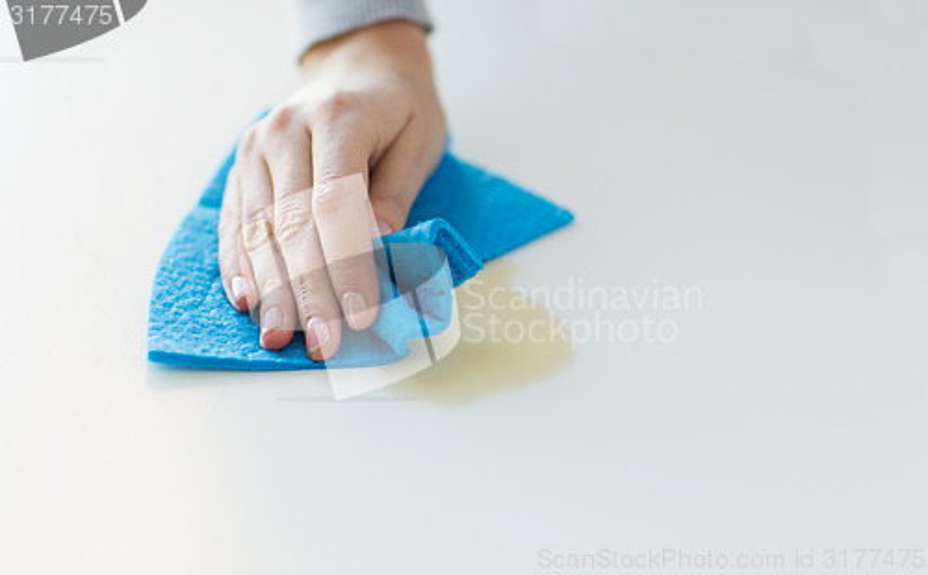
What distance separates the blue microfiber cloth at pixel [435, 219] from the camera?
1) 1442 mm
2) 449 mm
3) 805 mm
3)
